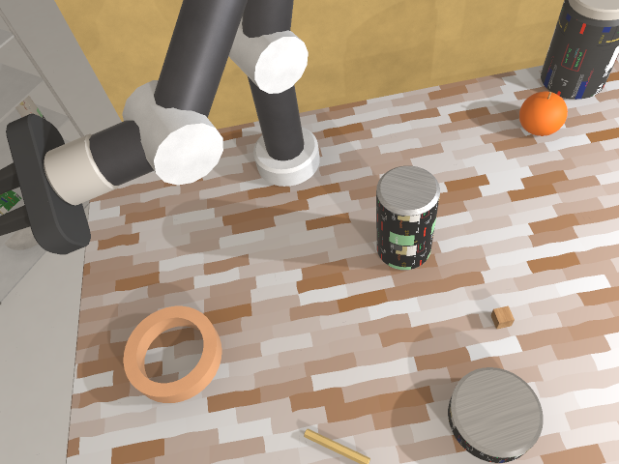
If I'm looking through this camera, how far away is the can seen at x=406, y=217?
1) 542 mm
2) 1125 mm
1
What is the distance between the camera and the surface at x=303, y=56?
1) 932 mm
2) 1498 mm
3) 580 mm
3
Distance of the surface at x=148, y=104 from the lens?
1) 1023 mm
2) 472 mm
2
Say which is nearer to the lens: the surface at x=597, y=80 or the surface at x=191, y=79.
1) the surface at x=597, y=80
2) the surface at x=191, y=79
2
Please compare the surface at x=537, y=69 and the surface at x=393, y=263 and say which is nearer to the camera.
1) the surface at x=537, y=69
2) the surface at x=393, y=263
2
Please determine how far apart the can seen at x=406, y=217 and the surface at x=148, y=104 are.
1) 158 mm
2) 464 mm
3) 271 mm
3
From where this photo was taken, how far away is the surface at x=287, y=107?
1) 637 mm
2) 156 mm
3) 316 mm
1
The surface at x=537, y=69 and the surface at x=393, y=263: distance?
1) 703 mm
2) 414 mm
2
